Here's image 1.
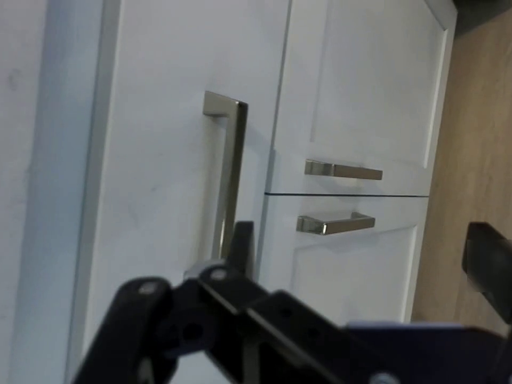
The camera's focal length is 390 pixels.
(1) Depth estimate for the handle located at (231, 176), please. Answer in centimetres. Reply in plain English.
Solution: Approximately 27.6 centimetres.
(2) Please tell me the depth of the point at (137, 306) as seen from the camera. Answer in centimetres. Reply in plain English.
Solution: The depth is 10.2 centimetres.
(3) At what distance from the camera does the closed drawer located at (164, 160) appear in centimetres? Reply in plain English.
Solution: Looks like 26.6 centimetres.
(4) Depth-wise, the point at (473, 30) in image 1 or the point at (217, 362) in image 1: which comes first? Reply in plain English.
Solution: the point at (217, 362) in image 1
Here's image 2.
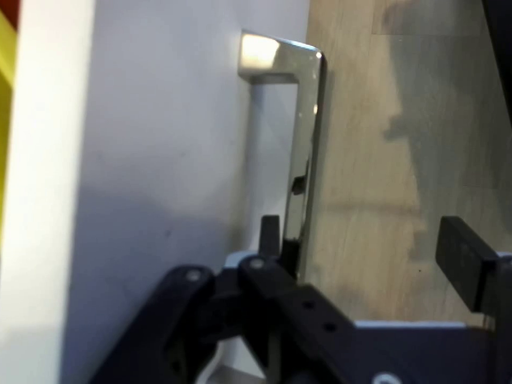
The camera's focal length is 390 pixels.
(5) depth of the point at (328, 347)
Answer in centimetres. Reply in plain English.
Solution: 7.8 centimetres.
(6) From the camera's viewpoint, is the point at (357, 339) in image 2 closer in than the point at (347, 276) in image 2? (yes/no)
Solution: yes
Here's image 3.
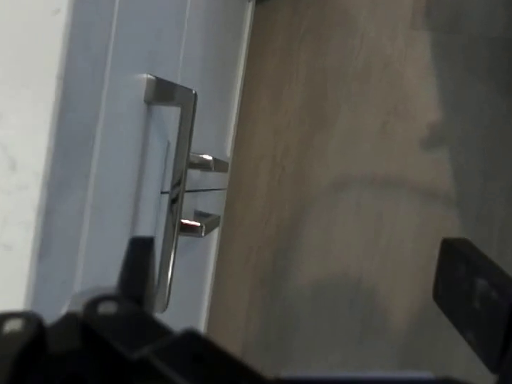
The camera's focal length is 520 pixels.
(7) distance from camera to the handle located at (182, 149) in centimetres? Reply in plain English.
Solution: The depth is 31.7 centimetres.
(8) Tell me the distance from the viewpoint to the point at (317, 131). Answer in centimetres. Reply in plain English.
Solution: About 111.4 centimetres from the camera.
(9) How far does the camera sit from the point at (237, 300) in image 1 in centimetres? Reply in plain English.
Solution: It's 10.2 centimetres away.
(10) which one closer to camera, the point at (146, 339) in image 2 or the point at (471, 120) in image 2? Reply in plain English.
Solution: The point at (146, 339) in image 2, by the look of it.
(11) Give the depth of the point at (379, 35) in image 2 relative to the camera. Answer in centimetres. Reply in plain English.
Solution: 89.1 centimetres.
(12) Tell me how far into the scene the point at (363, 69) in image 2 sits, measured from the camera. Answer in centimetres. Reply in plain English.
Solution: That's 90.5 centimetres.
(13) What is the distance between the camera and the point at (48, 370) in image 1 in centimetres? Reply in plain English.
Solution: Roughly 23.6 centimetres from the viewpoint.
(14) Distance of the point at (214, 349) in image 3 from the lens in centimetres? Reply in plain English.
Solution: Close to 9.3 centimetres.
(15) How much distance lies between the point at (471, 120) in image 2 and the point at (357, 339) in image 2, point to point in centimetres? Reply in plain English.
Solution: 88.5 centimetres
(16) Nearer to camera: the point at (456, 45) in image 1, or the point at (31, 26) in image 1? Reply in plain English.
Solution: Closer: the point at (31, 26) in image 1
